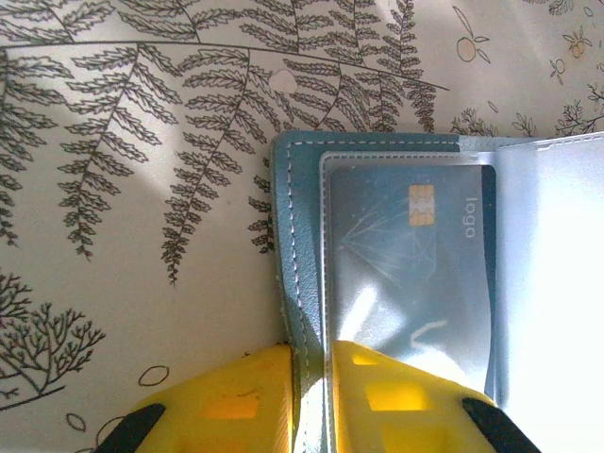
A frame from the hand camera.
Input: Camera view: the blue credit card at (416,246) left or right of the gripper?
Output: Right for the blue credit card at (416,246).
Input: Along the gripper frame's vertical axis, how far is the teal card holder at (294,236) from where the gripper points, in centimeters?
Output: It's 3 cm up.
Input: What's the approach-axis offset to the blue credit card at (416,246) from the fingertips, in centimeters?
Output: Approx. 2 cm.
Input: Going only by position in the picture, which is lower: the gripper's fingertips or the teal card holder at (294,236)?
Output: The gripper's fingertips are lower in the picture.
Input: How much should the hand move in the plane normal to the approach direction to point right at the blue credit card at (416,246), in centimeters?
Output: You'd move 3 cm right and 2 cm up.
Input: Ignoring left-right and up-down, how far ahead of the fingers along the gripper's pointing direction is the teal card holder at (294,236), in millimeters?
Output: Still 8 mm.
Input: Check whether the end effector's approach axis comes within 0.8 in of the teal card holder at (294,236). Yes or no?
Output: No.
